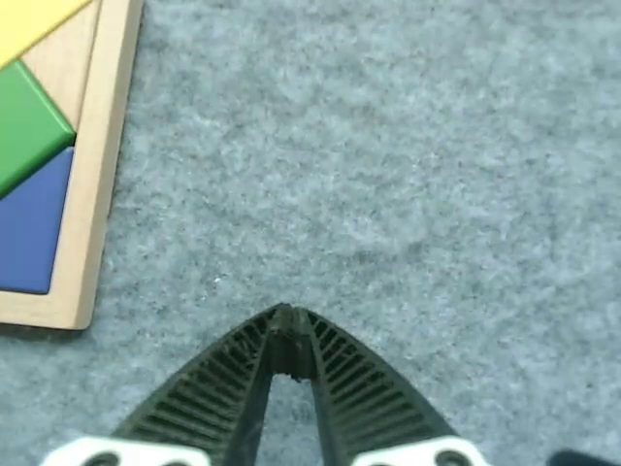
Quick one: depth of the spot at column 41, row 47?
0.147 m

Is the gap between the camera and the spot at column 391, row 134 smaller than 0.4 m? Reply YES or NO.
YES

How far away from the viewer does the spot at column 346, row 381 sit?
0.096 m

